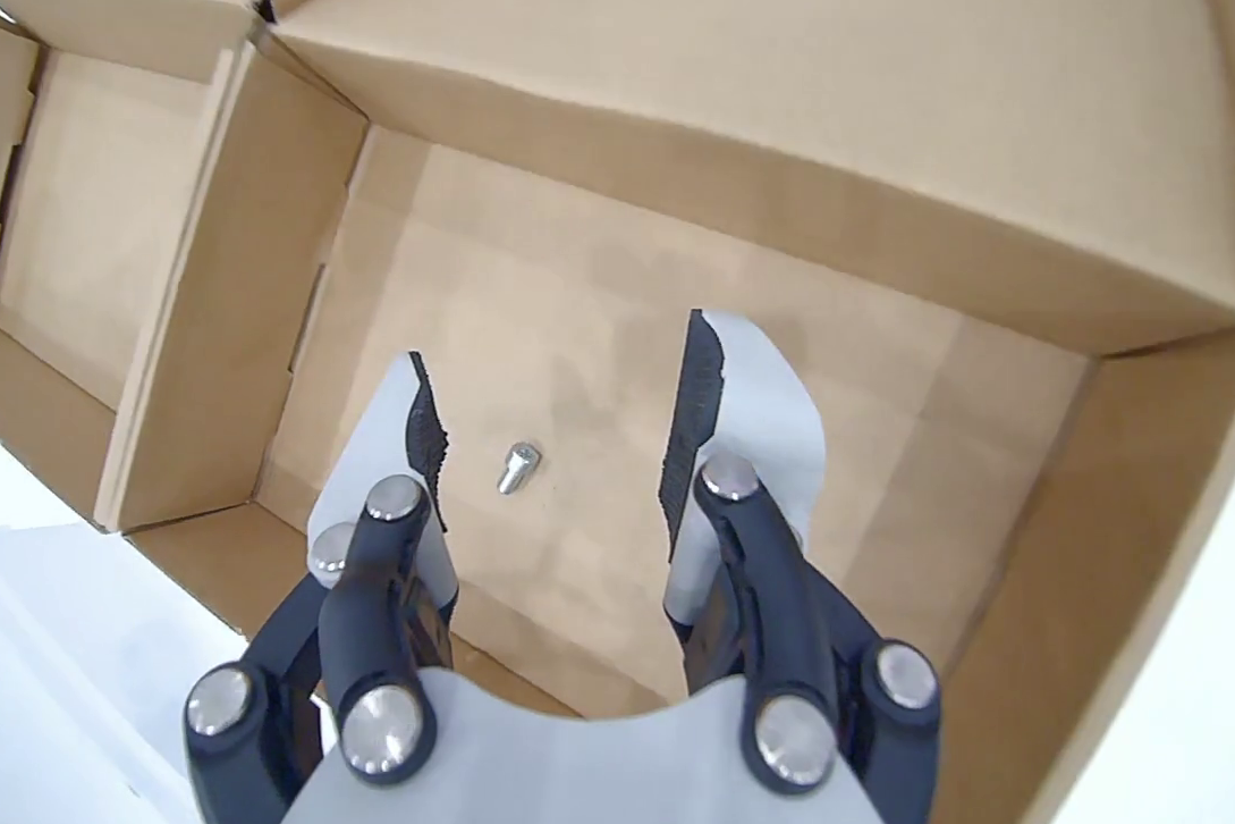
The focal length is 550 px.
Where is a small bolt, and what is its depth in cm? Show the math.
Location: (516, 465)
Endpoints: (502, 494), (532, 444)
Size in pixels = sqrt((532 - 502)^2 + (494 - 444)^2) = 58 px
Actual size ≈ 2.5 cm
Distance = focal length * actual size / size in pixels = 550 * 2.5 / 58 = 23.7 cm
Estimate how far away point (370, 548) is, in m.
0.081
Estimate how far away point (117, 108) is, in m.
0.329
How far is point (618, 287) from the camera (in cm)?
22.1
